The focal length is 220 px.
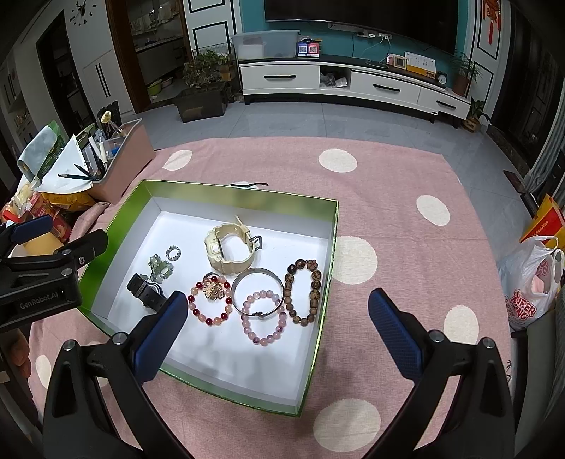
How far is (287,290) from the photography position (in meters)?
0.236

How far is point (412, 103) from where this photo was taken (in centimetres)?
132.0

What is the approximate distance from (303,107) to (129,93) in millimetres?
1996

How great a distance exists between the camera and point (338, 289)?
0.240 metres

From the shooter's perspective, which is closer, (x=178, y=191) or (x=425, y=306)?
(x=425, y=306)

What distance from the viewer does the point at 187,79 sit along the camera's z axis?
4.585 feet

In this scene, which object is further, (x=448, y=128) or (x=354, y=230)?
(x=448, y=128)

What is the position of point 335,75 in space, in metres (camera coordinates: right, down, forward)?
(0.442, -1.215, 1.365)

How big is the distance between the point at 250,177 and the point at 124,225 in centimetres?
21.9

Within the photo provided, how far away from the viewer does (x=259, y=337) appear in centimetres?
21.0

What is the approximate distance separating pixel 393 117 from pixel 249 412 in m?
1.910

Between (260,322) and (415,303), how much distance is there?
18.9 centimetres

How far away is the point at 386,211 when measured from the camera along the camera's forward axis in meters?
0.303

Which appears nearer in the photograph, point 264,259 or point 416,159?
point 264,259

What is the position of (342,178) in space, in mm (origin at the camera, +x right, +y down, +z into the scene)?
(106, -86, 349)

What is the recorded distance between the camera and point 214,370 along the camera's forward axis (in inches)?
7.46

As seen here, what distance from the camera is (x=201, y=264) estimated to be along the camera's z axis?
26.6cm

